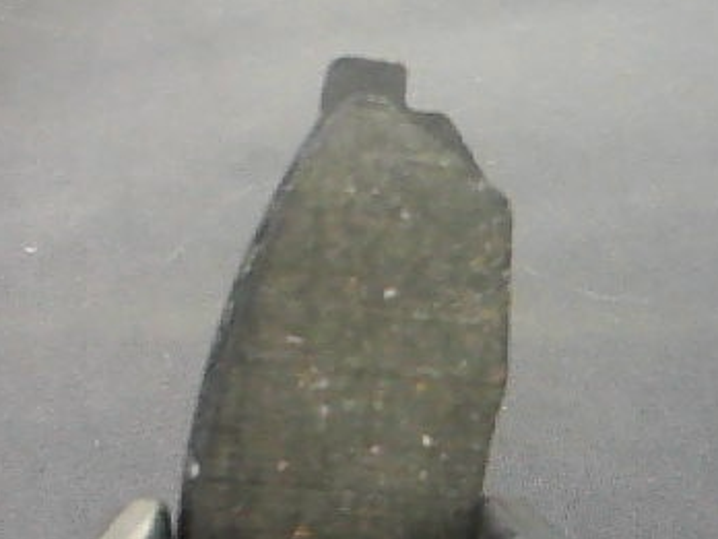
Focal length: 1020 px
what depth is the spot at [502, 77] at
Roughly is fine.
75 cm

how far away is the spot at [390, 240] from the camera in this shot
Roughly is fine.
12 cm

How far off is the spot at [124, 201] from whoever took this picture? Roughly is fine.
63 cm

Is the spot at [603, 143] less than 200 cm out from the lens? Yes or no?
Yes

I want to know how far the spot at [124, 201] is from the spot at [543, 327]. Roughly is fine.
27 cm

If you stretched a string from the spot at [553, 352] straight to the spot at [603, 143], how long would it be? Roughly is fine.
22 cm

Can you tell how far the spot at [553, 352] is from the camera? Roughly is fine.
50 cm

